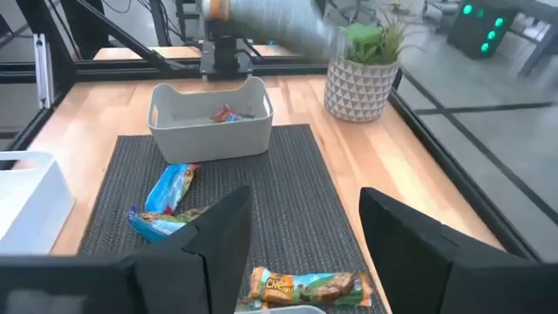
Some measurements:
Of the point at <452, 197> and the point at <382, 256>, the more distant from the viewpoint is the point at <452, 197>.
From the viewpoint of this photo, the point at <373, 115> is 578 millimeters away.
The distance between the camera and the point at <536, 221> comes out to 1445 millimeters.
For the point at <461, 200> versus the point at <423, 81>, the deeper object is the point at <423, 81>.
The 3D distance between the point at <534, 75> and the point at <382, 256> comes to 3805 millimeters.
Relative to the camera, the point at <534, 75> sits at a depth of 2808 millimeters.
